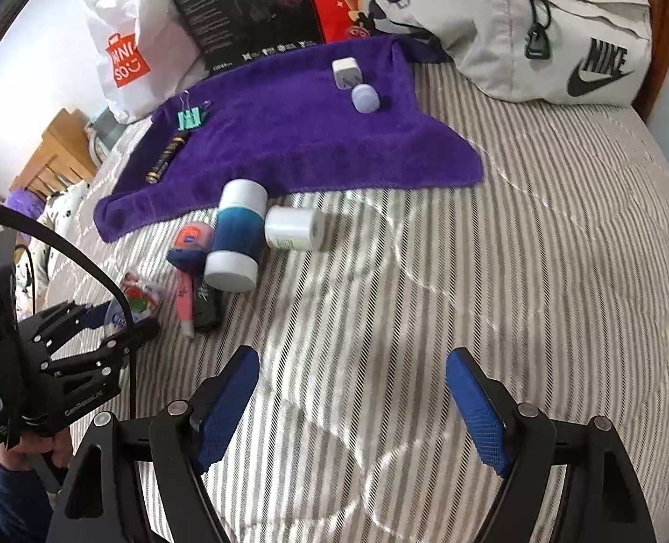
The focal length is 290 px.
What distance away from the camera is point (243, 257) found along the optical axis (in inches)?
6.90

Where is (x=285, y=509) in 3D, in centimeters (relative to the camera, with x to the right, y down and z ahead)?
(-3.2, 14.4, 12.8)

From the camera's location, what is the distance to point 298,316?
0.18 m

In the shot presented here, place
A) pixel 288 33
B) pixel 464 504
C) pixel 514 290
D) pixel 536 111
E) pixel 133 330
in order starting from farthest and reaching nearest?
pixel 288 33
pixel 536 111
pixel 133 330
pixel 514 290
pixel 464 504

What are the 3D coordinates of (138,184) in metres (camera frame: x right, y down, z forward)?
(-0.240, -0.104, 0.278)

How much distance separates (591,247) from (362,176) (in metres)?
0.18

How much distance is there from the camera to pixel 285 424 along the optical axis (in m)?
0.15

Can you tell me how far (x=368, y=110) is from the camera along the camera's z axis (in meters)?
0.23

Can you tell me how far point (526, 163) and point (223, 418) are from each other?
0.26m

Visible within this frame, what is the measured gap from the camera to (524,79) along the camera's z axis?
0.18m

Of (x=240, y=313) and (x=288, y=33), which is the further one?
(x=288, y=33)

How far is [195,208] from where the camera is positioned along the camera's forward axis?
0.24 meters

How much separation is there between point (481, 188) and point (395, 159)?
0.07m

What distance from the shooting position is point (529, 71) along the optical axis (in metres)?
0.17

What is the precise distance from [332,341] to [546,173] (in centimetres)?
21.1

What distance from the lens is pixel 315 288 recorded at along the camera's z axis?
183mm

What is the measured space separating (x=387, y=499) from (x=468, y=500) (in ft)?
0.15

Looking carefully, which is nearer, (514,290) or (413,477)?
(413,477)

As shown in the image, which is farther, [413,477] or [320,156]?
[320,156]

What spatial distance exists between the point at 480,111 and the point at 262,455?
0.33 metres

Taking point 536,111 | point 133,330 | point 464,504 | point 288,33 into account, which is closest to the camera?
point 464,504

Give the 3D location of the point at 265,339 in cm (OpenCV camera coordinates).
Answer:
(-4.4, 4.3, 17.6)

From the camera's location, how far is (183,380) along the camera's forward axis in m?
0.18
